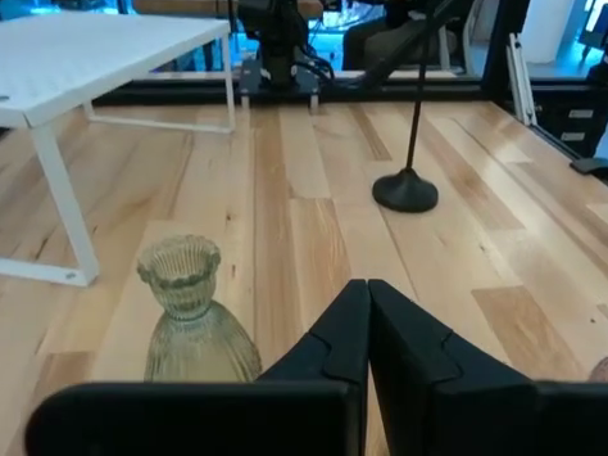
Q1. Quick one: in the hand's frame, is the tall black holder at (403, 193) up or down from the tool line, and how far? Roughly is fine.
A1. The TCP, moving up or down in the gripper's frame to center on the tall black holder at (403, 193), needs to go 2 in down.

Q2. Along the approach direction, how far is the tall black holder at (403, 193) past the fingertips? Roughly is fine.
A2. The approach-axis offset between the TCP and the tall black holder is 12 in.

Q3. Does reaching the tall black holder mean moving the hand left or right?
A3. To center on the tall black holder, the arm must translate right.

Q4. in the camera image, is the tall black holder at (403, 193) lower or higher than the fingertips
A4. In the camera image, the tall black holder at (403, 193) appears higher than the fingertips.

